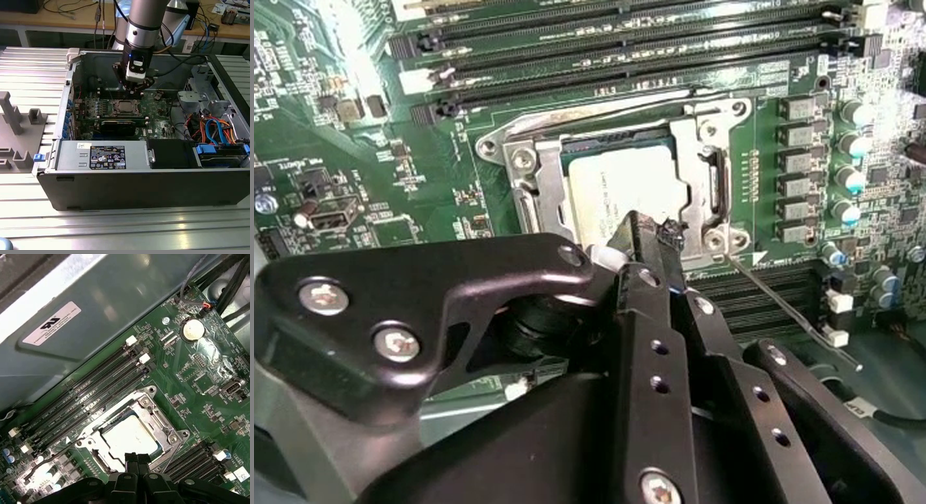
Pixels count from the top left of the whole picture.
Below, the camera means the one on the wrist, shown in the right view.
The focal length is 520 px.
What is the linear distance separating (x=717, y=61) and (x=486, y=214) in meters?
0.103

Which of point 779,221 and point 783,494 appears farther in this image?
point 779,221

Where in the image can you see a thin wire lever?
(785,304)

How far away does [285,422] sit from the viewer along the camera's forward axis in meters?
0.068

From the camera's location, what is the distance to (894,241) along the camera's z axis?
223mm

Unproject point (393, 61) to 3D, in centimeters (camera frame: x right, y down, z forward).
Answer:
(-6.6, -6.5, 17.8)

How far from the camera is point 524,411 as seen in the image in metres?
0.076

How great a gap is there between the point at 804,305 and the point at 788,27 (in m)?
0.121

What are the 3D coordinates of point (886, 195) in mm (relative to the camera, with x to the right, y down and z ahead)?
(125, -24, 213)

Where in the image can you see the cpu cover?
(529,185)

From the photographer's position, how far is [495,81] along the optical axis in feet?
0.594

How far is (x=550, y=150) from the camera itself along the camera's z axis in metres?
0.189

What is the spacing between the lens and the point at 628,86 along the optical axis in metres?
0.186

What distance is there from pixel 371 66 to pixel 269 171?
0.189ft

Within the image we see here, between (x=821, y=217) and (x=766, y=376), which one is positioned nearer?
(x=766, y=376)

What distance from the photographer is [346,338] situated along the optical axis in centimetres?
6.8

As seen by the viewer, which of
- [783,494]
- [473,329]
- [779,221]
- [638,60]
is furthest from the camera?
[779,221]

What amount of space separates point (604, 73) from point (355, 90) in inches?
3.42

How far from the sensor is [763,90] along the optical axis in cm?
18.9
